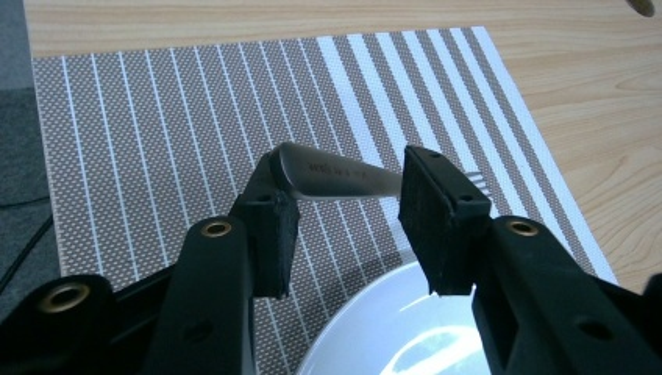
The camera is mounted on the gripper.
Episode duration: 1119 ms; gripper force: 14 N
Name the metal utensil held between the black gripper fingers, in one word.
Fork
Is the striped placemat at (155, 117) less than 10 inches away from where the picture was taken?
Yes
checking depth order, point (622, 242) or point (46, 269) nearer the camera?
Point (622, 242)
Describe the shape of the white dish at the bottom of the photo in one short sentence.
The white dish is round with a curved rim.
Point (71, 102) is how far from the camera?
6.5 inches
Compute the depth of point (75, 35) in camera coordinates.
7.0 inches
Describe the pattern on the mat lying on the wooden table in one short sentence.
The mat has white stripes, some thin and some wide, over a grey-brown woven texture.
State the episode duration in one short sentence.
The episode duration is 1119 ms.
